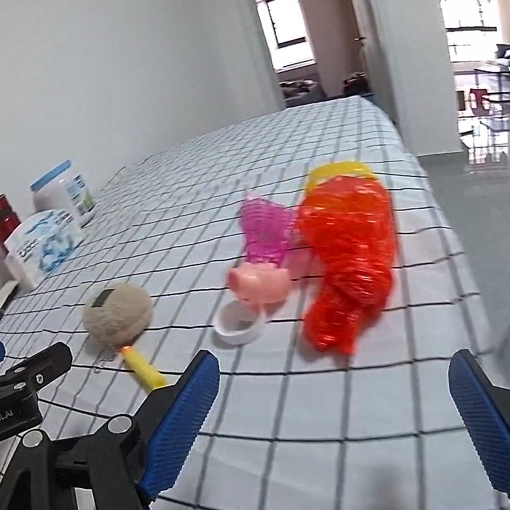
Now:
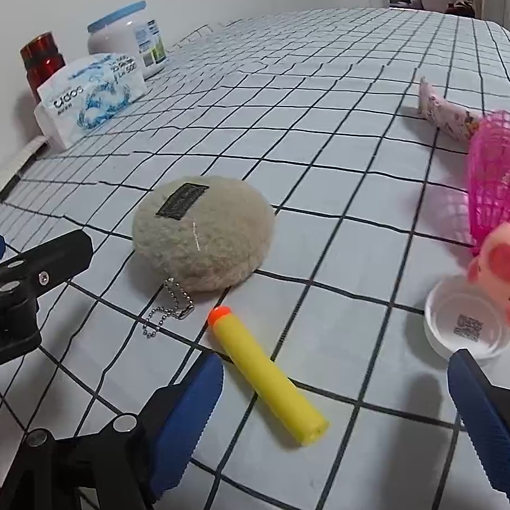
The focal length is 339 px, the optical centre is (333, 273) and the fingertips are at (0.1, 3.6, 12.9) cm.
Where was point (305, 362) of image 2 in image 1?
[164, 362]
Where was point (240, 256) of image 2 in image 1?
[131, 318]
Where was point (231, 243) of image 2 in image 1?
[125, 312]
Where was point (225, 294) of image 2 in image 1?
[132, 344]
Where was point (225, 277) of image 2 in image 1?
[127, 332]
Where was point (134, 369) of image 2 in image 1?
[90, 390]
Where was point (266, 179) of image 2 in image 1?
[154, 282]
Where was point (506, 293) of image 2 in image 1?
[241, 298]
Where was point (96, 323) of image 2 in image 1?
[70, 376]
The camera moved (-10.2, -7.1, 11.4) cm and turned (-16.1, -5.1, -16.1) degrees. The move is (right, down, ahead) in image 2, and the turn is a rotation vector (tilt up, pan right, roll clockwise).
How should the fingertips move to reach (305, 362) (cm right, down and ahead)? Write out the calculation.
In image 1: (164, 362)
Lens distortion: noticeable, but triangulation still works here
Without the rotation = (164, 362) rotated by (16.1, 5.1, 16.1) degrees = (198, 221)
Shift in y = 221 - 362 = -141 px
Pixels from centre = 221 - 273 = -52 px
Depth = (focal length * move down - pixels from centre * move ahead) / shift = (339 * (-7.1) - (-52) * 11.4) / (-141) = (-2406.9 - (-592.8)) / (-141) = -1814.1 / (-141) = 12.9 cm
Right of the camera = (x - centre x) * depth / focal length = (305 - 333) * 12.9 / 339 = -1.1 cm
Down from the camera = (y - centre y) * depth / focal length = (362 - 273) * 12.9 / 339 = 3.4 cm
Offset = (right, down, depth) - fingertips = (-1.1, 3.4, 12.9) - (0.1, 3.6, 12.9) = (-1.2, -0.2, 0.0) cm
Would the fingertips close on that exact spot? yes
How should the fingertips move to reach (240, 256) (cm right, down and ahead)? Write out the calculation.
In image 1: (131, 318)
Lens distortion: noticeable, but triangulation still works here
Without the rotation = (131, 318) rotated by (16.1, 5.1, 16.1) degrees = (174, 171)
Shift in y = 171 - 256 = -85 px
Pixels from centre = 171 - 273 = -102 px
Depth = (focal length * move down - pixels from centre * move ahead) / shift = (339 * (-7.1) - (-102) * 11.4) / (-85) = (-2406.9 - (-1162.8)) / (-85) = -1244.1 / (-85) = 14.6 cm
Right of the camera = (x - centre x) * depth / focal length = (240 - 333) * 14.6 / 339 = -4.0 cm
Down from the camera = (y - centre y) * depth / focal length = (256 - 273) * 14.6 / 339 = -0.7 cm
Offset = (right, down, depth) - fingertips = (-4.0, -0.7, 14.6) - (0.1, 3.6, 12.9) = (-4.1, -4.3, 1.7) cm
Would the fingertips close on that exact spot? no
